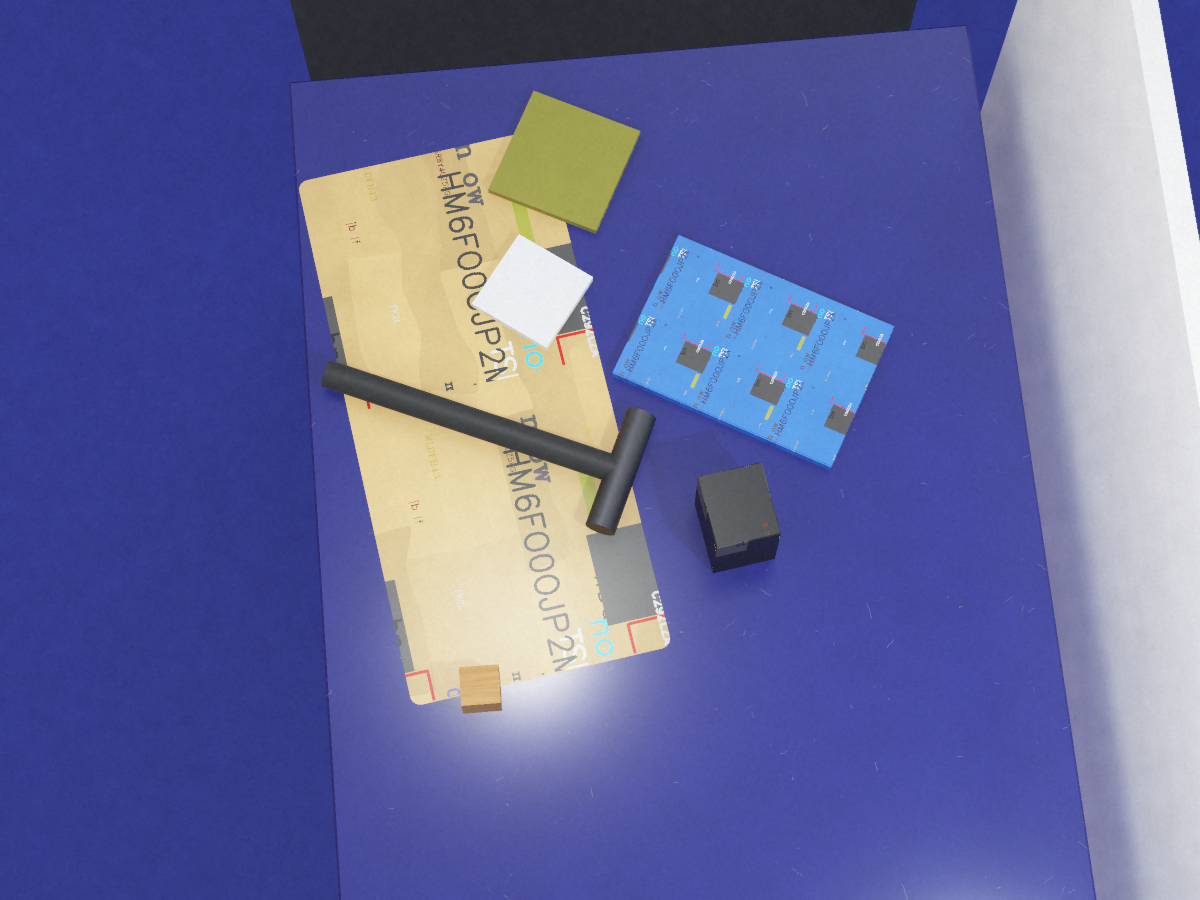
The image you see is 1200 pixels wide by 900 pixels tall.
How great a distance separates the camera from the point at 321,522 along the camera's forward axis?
2215 millimetres

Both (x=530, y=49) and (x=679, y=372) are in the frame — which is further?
(x=530, y=49)

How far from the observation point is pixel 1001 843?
2132mm

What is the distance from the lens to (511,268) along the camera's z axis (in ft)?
7.462

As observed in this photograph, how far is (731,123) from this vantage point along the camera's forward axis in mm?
2324

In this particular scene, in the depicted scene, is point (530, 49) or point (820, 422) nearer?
point (820, 422)

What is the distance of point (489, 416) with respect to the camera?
2.218 meters

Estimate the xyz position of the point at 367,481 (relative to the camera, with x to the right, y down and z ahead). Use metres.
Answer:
(-0.202, 0.027, 2.226)

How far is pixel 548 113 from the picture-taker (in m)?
2.319

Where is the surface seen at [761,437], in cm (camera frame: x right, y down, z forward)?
(14.1, -1.1, 222.6)

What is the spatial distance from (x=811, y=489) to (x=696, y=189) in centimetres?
29.8

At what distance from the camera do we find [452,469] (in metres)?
2.229

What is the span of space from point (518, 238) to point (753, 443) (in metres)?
0.280

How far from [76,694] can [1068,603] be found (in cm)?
125.6

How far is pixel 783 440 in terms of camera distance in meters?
2.224

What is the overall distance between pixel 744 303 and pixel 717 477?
0.198 metres

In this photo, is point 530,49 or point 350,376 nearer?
point 350,376
